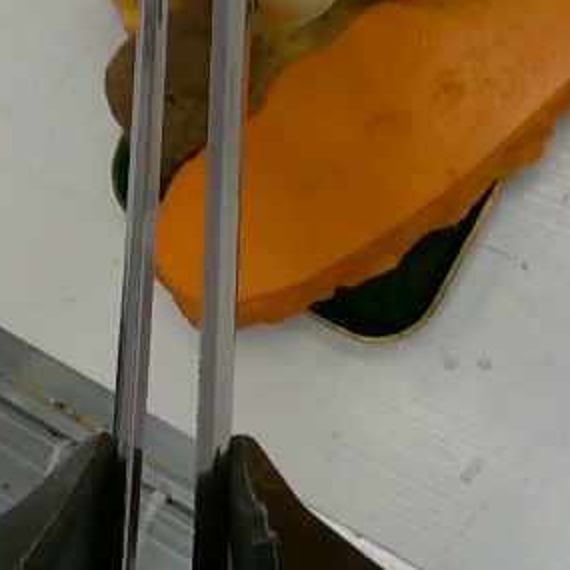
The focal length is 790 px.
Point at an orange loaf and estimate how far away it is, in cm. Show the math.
Location: (379, 139)
Opposite edges: (353, 23), (478, 197)
Apparent size = sqrt((478 - 353)^2 + (197 - 23)^2) = 214 px
True size ≈ 8.6 cm
Distance = focal length * true size / apparent size = 790 * 8.6 / 214 = 31.7 cm
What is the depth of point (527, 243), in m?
0.35
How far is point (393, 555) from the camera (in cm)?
39.9
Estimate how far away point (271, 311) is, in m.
0.35
